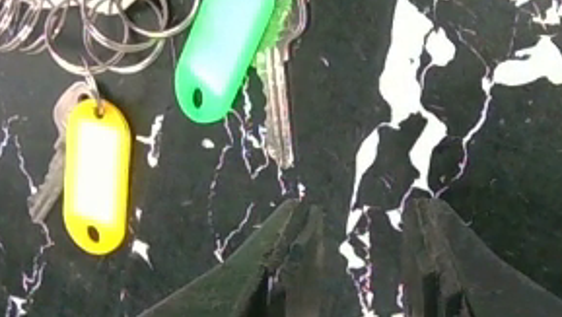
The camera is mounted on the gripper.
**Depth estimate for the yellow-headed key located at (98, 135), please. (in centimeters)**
22.4 cm.

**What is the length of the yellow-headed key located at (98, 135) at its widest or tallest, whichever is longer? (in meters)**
0.046 m.

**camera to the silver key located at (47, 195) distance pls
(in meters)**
0.242 m.

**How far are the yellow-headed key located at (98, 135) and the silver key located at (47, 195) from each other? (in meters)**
0.035 m.

